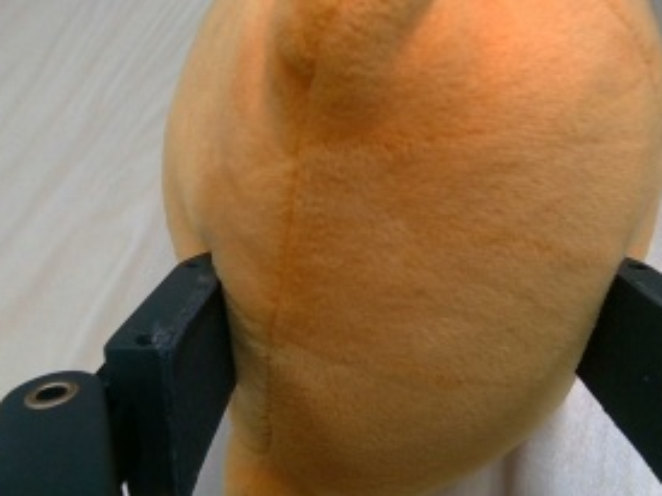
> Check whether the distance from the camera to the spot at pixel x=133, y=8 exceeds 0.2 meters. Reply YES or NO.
YES
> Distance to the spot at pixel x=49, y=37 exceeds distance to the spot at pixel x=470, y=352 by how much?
0.27 meters
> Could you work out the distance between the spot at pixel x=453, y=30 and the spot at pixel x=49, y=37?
0.35 meters
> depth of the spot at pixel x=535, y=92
0.06 meters
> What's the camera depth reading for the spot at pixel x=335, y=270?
0.07 meters
